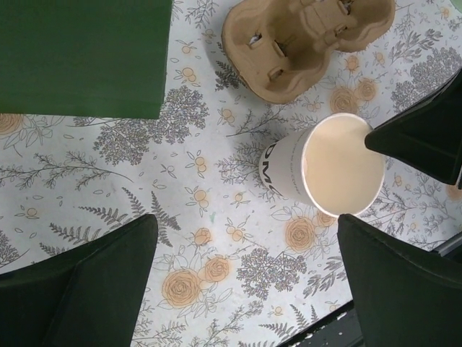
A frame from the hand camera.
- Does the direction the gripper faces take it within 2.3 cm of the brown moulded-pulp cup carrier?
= No
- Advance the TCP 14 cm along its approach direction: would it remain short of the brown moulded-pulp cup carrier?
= Yes
